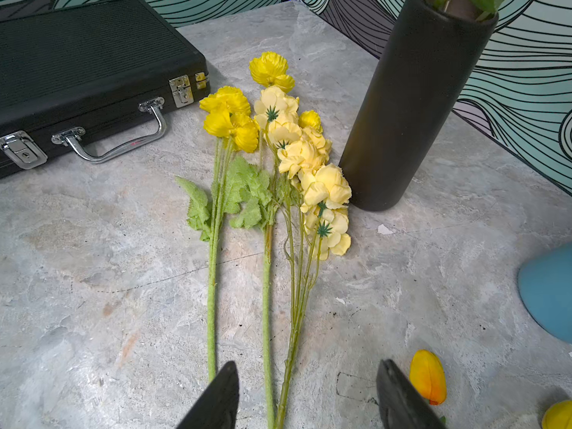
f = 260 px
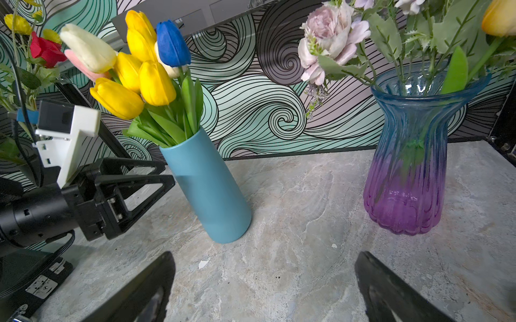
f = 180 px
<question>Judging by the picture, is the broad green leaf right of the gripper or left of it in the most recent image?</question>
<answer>right</answer>
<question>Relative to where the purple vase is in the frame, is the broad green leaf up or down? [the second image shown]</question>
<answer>up</answer>
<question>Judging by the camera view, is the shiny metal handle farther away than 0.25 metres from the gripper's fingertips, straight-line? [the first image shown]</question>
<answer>Yes</answer>
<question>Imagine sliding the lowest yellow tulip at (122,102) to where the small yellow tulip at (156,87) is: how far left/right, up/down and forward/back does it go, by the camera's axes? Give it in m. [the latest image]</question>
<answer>0.033 to the right, 0.017 up and 0.007 forward</answer>
